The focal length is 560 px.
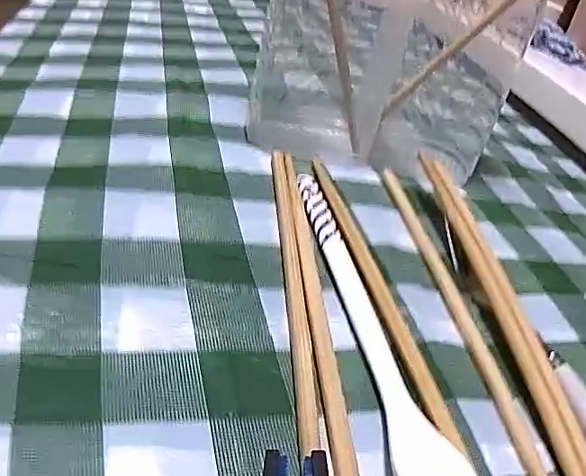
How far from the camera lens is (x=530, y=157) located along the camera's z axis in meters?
0.420

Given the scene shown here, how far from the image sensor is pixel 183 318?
7.32 inches

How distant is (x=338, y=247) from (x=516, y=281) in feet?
0.310

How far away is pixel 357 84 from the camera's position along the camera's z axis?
0.292 metres

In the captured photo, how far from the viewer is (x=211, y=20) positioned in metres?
0.537

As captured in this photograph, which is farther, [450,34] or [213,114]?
[213,114]

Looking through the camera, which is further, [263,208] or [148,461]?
[263,208]

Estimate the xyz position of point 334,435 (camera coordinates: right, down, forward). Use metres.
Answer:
(0.012, 0.058, 0.155)

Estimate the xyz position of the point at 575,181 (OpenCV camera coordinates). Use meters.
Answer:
(0.227, -0.053, 0.407)

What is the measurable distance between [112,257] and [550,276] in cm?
21.4

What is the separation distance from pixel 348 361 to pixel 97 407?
86 mm

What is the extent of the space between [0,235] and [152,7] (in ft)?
1.390

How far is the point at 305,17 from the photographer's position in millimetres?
268

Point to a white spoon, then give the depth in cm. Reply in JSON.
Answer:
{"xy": [428, 471], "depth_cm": 14.1}

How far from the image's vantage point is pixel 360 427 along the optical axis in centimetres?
16.4

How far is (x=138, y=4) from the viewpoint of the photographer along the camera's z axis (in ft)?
1.815

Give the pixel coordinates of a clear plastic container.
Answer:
[386,40]

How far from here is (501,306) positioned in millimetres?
216

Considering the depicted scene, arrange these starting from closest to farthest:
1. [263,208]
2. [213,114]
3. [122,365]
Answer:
[122,365], [263,208], [213,114]
